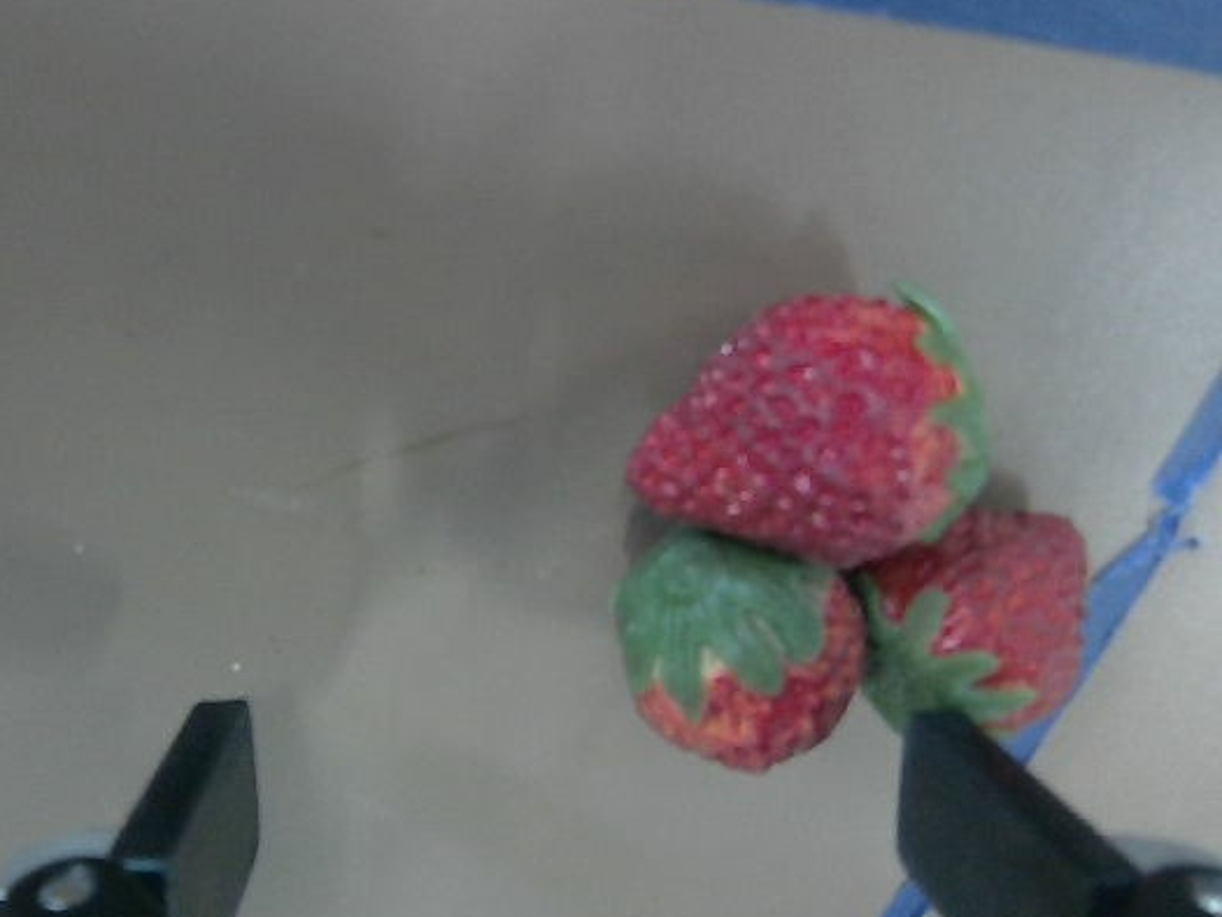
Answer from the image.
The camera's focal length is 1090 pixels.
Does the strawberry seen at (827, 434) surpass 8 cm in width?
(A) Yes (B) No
(B)
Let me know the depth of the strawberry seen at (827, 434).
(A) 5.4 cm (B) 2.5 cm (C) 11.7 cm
(C)
